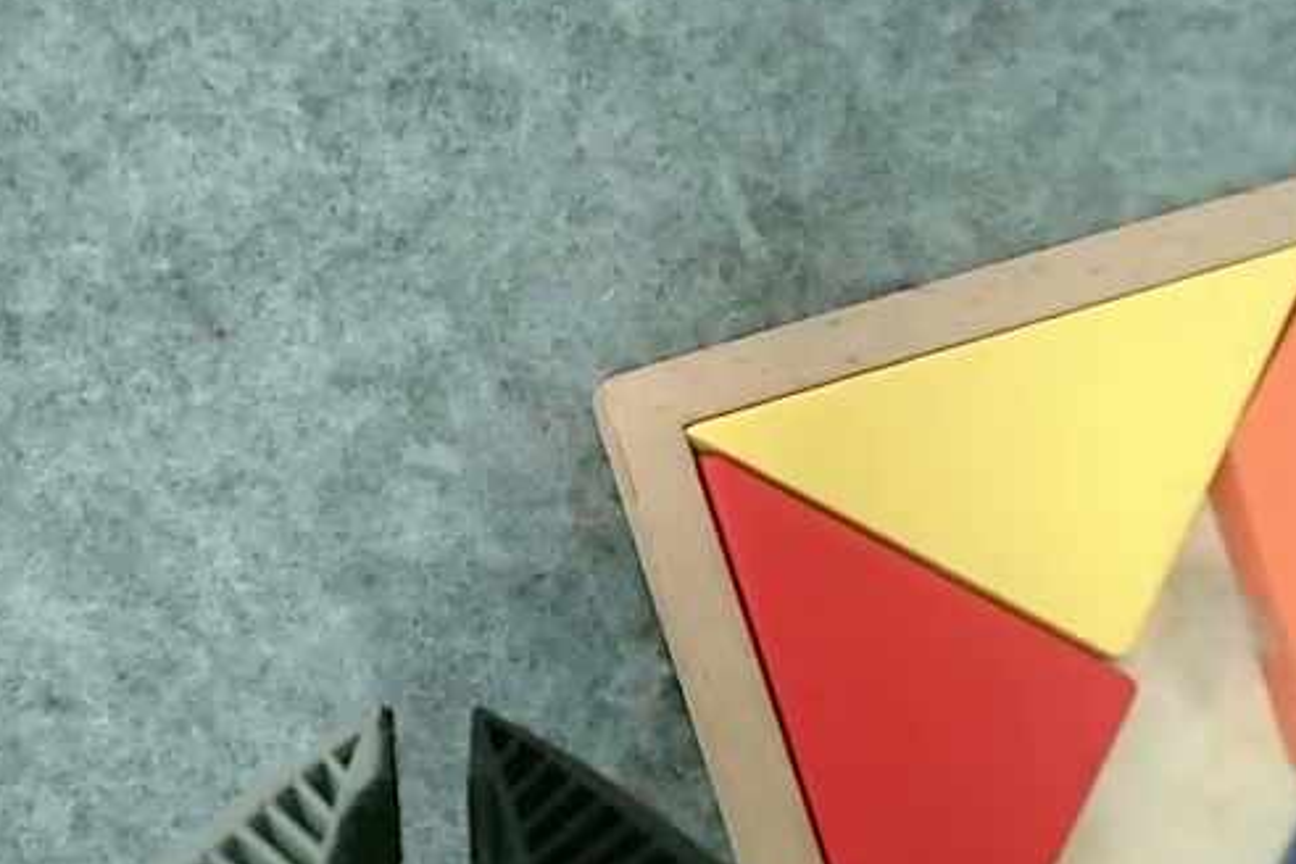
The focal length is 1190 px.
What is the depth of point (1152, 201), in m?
0.182
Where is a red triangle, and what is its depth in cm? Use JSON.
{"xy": [946, 728], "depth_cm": 16.4}
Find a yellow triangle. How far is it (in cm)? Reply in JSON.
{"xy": [1041, 457], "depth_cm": 17.1}
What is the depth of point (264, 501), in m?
0.173
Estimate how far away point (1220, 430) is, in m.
0.171
